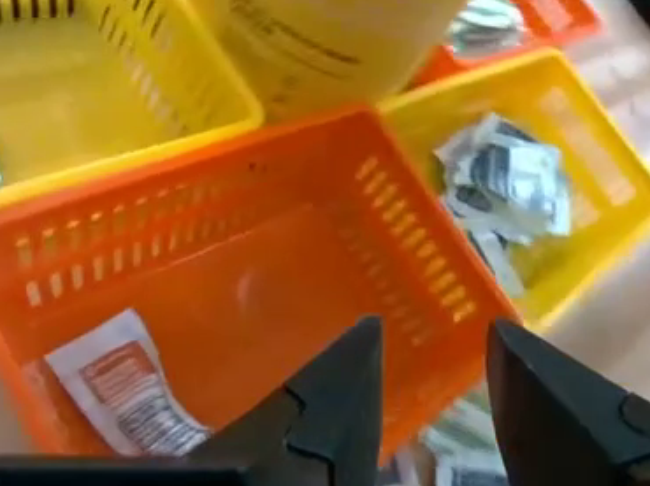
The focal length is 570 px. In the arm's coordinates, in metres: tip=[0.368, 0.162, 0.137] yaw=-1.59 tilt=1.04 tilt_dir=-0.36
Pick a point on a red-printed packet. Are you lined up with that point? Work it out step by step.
Red-printed packet: pixel (108, 371)
Spot straight below the gripper: (243, 482)
Error right in the picture: about -0.053 m
Error up in the picture: about 0.029 m
Picture right, in the arm's axes = (cos(yaw), sin(yaw)) = (cos(-1.59), sin(-1.59)) = (-0.019, -1.000)
Picture up, in the arm's axes = (-sin(yaw), cos(yaw)) = (1.000, -0.019)
Move = error right * picture right + error up * picture up = -0.053 * (-0.019, -1.000) + 0.029 * (1.000, -0.019) = (0.030, 0.052) m
Target = tip + move = (0.368, 0.162) + (0.030, 0.052) = (0.398, 0.214) m
Length of the move = sqrt(0.030^2 + 0.052^2) = 0.060 m
Lined up (within 0.02 m)? 0.060 >= 0.02, so no
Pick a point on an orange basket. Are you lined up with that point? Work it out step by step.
Orange basket: pixel (280, 232)
Spot straight below the gripper: (243, 482)
Error right in the picture: about -0.002 m
Error up in the picture: about 0.101 m
Picture right, in the arm's axes = (cos(yaw), sin(yaw)) = (cos(-1.59), sin(-1.59)) = (-0.019, -1.000)
Picture up, in the arm's axes = (-sin(yaw), cos(yaw)) = (1.000, -0.019)
Move = error right * picture right + error up * picture up = -0.002 * (-0.019, -1.000) + 0.101 * (1.000, -0.019) = (0.101, 0.000) m
Target = tip + move = (0.368, 0.162) + (0.101, 0.000) = (0.469, 0.162) m
Length of the move = sqrt(0.101^2 + 0.000^2) = 0.101 m
Lined up (within 0.02 m)? 0.101 >= 0.02, so no
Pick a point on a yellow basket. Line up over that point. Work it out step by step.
Yellow basket: pixel (41, 21)
Spot straight below the gripper: (243, 482)
Error right in the picture: about -0.116 m
Error up in the picture: about 0.164 m
Picture right, in the arm's axes = (cos(yaw), sin(yaw)) = (cos(-1.59), sin(-1.59)) = (-0.019, -1.000)
Picture up, in the arm's axes = (-sin(yaw), cos(yaw)) = (1.000, -0.019)
Move = error right * picture right + error up * picture up = -0.116 * (-0.019, -1.000) + 0.164 * (1.000, -0.019) = (0.166, 0.113) m
Target = tip + move = (0.368, 0.162) + (0.166, 0.113) = (0.534, 0.275) m
Length of the move = sqrt(0.166^2 + 0.113^2) = 0.201 m
Already lined up (within 0.02 m)? 0.201 >= 0.02, so no
